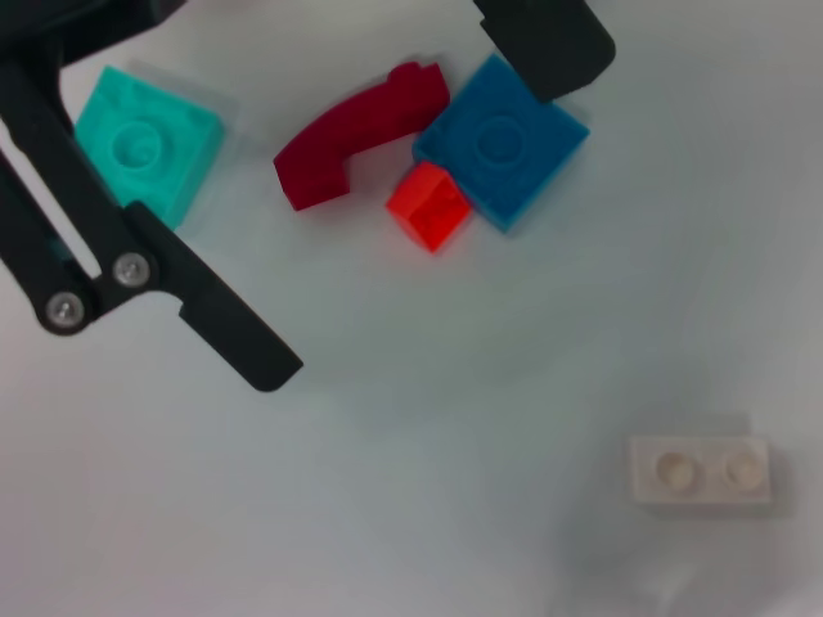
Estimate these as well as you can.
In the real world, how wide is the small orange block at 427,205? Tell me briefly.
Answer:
My estimate is 1.8 cm.
